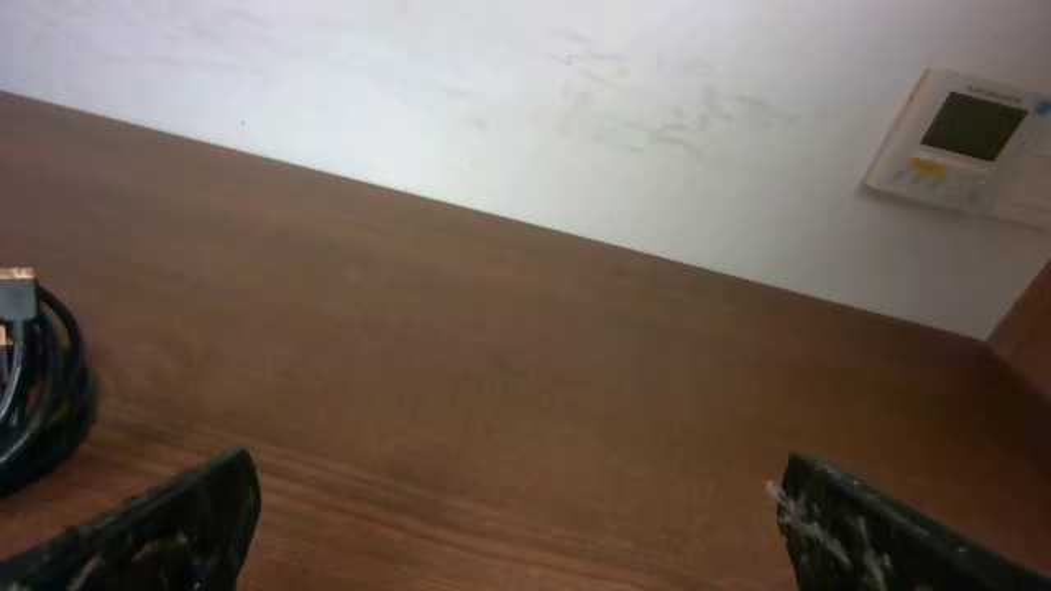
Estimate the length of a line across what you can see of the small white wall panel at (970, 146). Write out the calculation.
Real size: about 13.1 cm
Endpoints: (956, 210), (985, 79)
Apparent size = sqrt((985 - 956)^2 + (210 - 79)^2) = 134 px
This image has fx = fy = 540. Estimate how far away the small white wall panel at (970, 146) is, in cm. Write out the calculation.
Distance = focal length * real size / apparent size = 540 * 13.1 / 134 = 52.8 cm
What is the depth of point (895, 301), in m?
0.633
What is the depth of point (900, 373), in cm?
52.4
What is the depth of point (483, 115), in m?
0.570
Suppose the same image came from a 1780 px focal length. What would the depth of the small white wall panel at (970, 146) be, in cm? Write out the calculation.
Distance = focal length * real size / apparent size = 1780 * 13.1 / 134 = 174.0 cm
